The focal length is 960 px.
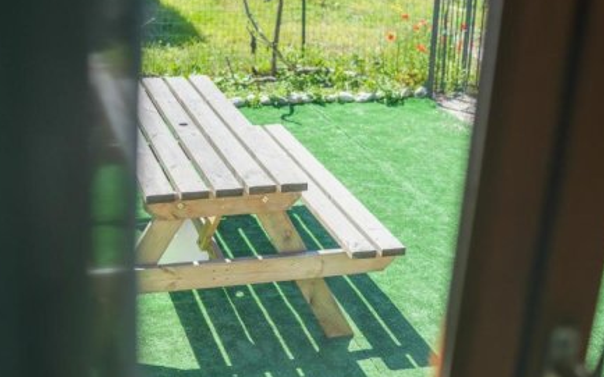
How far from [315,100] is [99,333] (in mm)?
5784

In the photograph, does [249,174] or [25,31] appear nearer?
[25,31]

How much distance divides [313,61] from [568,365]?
619cm

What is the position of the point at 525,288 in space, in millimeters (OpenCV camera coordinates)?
(173, 77, 753)

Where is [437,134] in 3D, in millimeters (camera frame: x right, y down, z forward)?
(782, -314, 5571)

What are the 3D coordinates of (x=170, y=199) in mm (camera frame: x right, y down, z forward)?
(-433, 37, 3169)

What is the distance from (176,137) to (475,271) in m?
3.33

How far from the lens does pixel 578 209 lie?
0.73m

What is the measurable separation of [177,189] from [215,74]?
3.44 m

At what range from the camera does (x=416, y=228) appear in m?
4.38

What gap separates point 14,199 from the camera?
501mm

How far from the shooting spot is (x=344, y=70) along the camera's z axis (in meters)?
6.81

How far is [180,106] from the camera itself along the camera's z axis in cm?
440

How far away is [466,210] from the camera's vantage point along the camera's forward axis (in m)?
0.72

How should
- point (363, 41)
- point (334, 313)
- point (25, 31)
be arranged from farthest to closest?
point (363, 41) > point (334, 313) > point (25, 31)

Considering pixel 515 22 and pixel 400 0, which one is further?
pixel 400 0

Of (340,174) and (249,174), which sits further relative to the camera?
(340,174)

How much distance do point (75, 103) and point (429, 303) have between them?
11.0 ft

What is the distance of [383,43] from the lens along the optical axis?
7142 millimetres

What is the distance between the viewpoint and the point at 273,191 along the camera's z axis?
3.42 metres

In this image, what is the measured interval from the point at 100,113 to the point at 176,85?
430cm

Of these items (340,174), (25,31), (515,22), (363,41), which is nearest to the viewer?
(25,31)

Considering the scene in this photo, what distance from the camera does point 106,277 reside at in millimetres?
526
